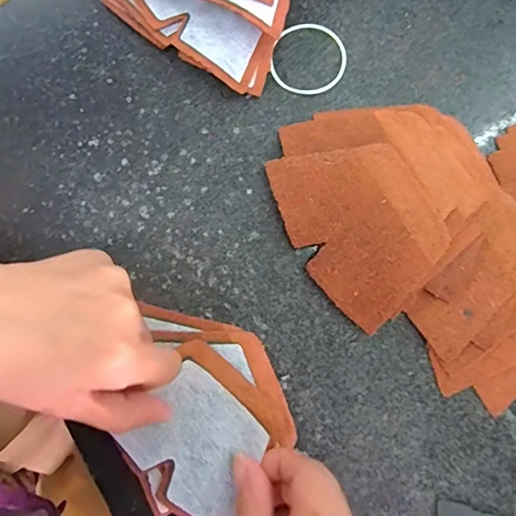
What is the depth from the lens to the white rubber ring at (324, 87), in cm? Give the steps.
Edge pixels: (270, 61), (347, 60)
True size across the view ≈ 4.9 cm
Size in the image = sqrt((347 - 270)^2 + (61 - 60)^2) = 77 px
Focal length ≈ 460 px
Depth = focal length * true size / size in the image = 460 * 4.9 / 77 = 29.3 cm
